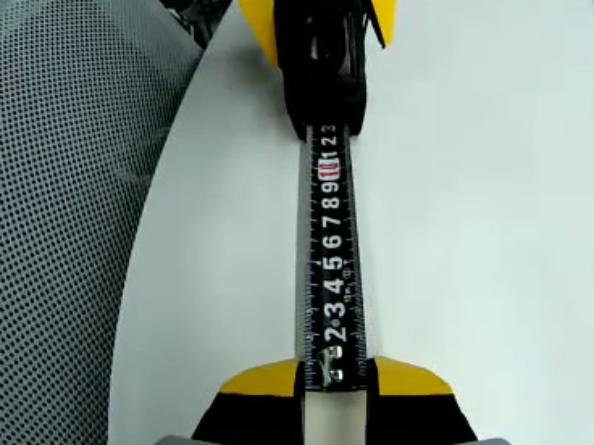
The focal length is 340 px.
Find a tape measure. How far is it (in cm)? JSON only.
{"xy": [334, 302], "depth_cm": 12.6}
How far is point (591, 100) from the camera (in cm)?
21.3
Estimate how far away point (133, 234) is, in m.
0.195
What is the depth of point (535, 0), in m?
0.328
